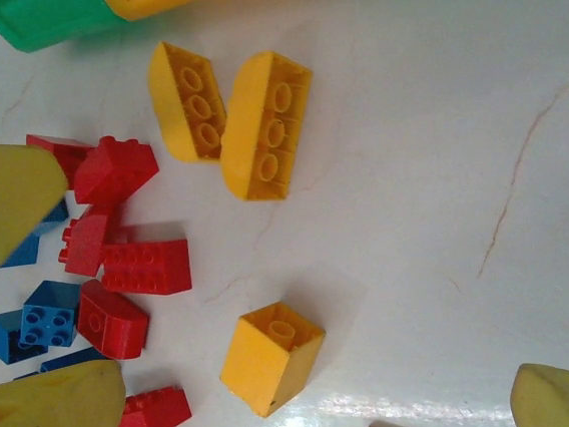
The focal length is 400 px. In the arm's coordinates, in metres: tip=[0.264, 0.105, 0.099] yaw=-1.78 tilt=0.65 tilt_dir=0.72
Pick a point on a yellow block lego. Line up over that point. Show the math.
Yellow block lego: at (272, 357)
Where the gripper would land: (423, 303)
Gap right in the picture ~ -0.057 m
Gap up in the picture ~ -0.025 m
Picture right, in the arm's axes = (cos(yaw), sin(yaw)) = (cos(-1.78), sin(-1.78)) = (-0.208, -0.978)
Picture up, in the arm's axes = (-sin(yaw), cos(yaw)) = (0.978, -0.208)
Move = gap right * picture right + gap up * picture up = -0.057 * (-0.208, -0.978) + (-0.025) * (0.978, -0.208) = (-0.013, 0.061) m
Target = tip + move = (0.264, 0.105) + (-0.013, 0.061) = (0.251, 0.166) m
Distance to move = sqrt((-0.013)**2 + 0.061**2) = 0.062 m
Lined up already (within 0.02 m)? 0.062 >= 0.02, so no
